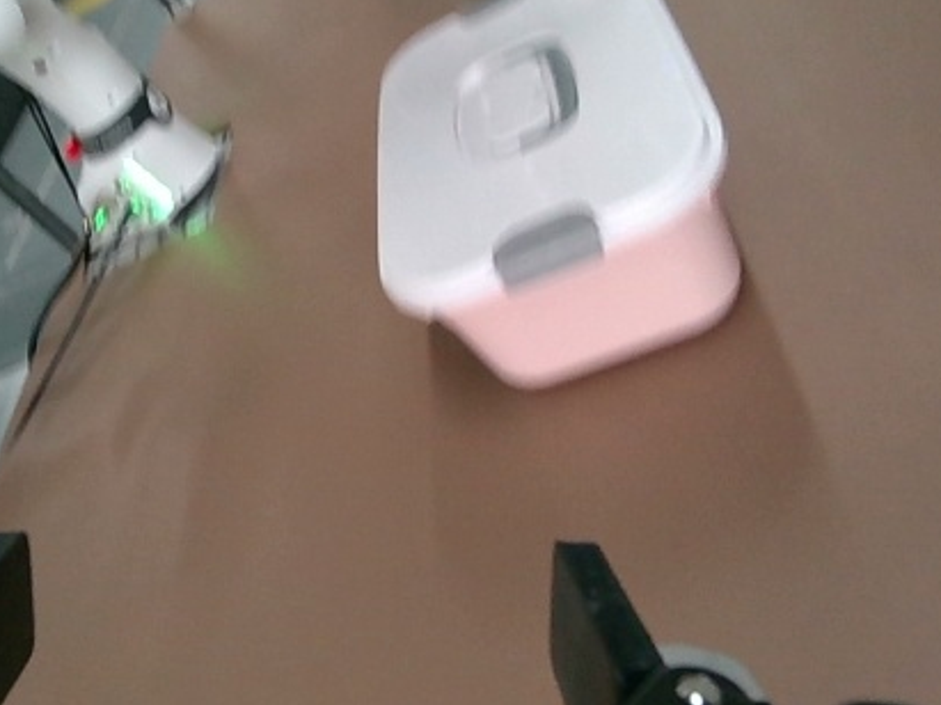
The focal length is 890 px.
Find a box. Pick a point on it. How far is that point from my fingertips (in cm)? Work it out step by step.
Where the fingertips would meet: at (299, 559), depth ~ 16.4 cm
Box: at (557, 165), depth ~ 58.3 cm
Ahead = object depth - fingertip depth = 58.3 - 16.4 = 41.9 cm
Right of the fingertips ~ 14.2 cm
Down from the fingertips ~ -10.7 cm
Total distance = sqrt(ahead**2 + right**2 + down**2) = sqrt(41.9**2 + 14.2**2 + (-10.7)**2) = 45.5 cm
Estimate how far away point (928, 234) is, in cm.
57.4
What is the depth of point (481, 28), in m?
0.756
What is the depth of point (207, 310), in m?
0.992
